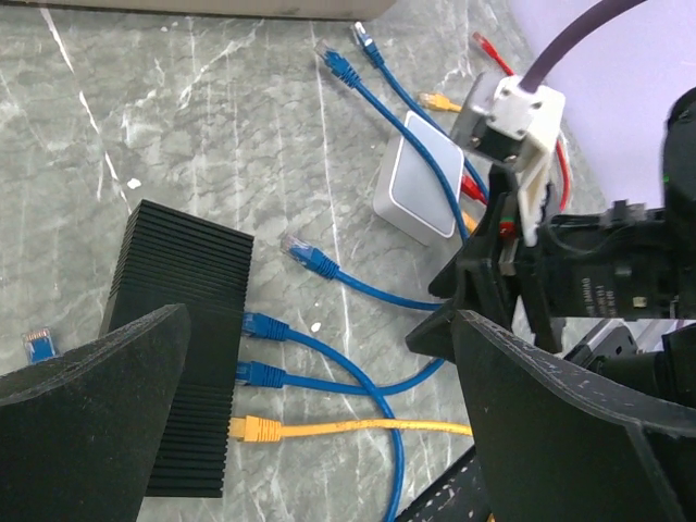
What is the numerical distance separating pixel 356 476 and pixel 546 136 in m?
0.224

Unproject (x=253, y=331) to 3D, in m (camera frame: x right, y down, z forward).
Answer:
(-0.053, 0.040, 0.265)

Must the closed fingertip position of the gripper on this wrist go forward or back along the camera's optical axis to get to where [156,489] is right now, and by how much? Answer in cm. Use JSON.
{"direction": "forward", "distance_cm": 5.1}

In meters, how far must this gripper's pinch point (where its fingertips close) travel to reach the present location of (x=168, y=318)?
0.045

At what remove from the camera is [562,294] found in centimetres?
24.7

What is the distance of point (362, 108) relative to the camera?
0.408 metres

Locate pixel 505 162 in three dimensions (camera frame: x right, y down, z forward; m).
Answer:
(0.074, -0.047, 0.223)

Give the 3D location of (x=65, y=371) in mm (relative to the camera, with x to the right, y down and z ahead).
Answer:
(-54, 21, 88)

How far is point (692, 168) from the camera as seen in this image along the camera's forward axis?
0.165 meters

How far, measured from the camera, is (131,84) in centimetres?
28.8

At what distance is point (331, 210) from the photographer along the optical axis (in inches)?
13.80

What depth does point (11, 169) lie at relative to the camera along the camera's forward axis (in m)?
0.235

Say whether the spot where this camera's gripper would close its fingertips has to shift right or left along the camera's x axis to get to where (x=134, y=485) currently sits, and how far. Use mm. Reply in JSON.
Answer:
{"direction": "left", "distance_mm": 42}

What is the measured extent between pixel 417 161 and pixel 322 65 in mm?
114

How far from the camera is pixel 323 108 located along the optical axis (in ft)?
1.248

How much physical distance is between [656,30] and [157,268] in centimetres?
66.0

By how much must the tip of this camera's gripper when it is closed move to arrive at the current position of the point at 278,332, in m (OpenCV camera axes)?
(-0.031, 0.023, 0.126)

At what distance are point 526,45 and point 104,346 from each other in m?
0.704

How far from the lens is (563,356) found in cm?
46.9

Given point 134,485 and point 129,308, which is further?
point 129,308

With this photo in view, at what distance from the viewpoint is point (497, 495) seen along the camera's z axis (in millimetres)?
109

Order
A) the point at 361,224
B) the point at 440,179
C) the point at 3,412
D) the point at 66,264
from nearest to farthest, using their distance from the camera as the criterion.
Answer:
the point at 3,412 < the point at 66,264 < the point at 361,224 < the point at 440,179

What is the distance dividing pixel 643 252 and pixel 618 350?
1.153 feet

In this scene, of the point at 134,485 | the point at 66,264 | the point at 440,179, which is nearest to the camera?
the point at 134,485

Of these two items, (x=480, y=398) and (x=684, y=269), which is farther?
(x=684, y=269)

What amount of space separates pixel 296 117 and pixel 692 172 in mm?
263

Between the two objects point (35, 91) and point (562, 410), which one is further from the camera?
point (35, 91)
